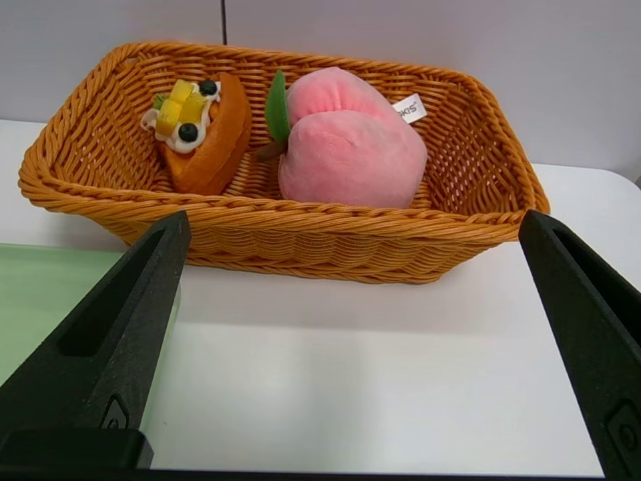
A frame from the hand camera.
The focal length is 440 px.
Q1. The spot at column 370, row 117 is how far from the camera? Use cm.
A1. Approximately 28.0 cm.

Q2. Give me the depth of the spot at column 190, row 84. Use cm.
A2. Approximately 30.5 cm.

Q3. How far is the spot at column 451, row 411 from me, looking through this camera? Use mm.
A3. Approximately 250 mm.

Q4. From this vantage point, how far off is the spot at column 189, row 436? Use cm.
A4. Approximately 22.5 cm.

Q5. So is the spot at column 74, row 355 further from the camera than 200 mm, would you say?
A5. No.

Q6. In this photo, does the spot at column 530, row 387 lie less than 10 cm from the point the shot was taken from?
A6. No.

